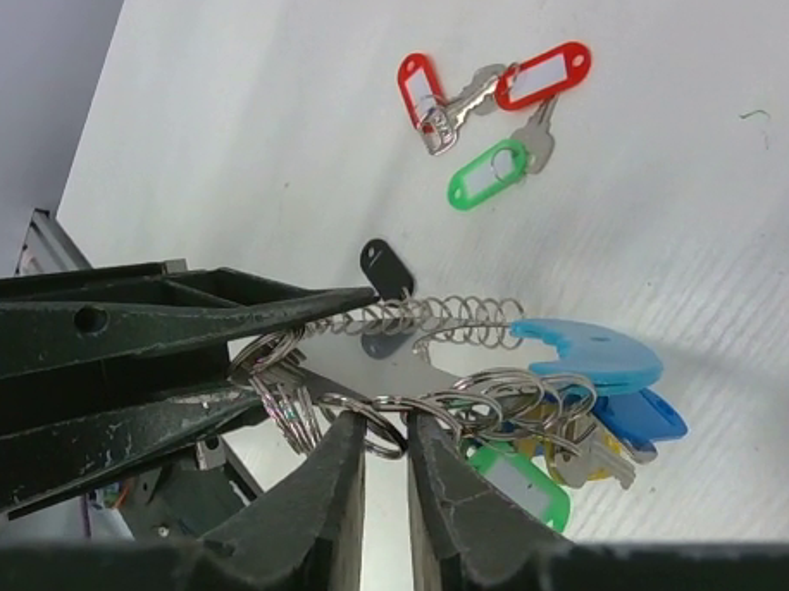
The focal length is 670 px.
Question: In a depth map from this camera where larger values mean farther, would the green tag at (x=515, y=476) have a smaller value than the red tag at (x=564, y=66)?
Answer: yes

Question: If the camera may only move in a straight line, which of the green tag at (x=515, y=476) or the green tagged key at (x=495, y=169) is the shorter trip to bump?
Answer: the green tag

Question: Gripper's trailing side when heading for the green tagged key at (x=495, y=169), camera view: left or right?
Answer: left

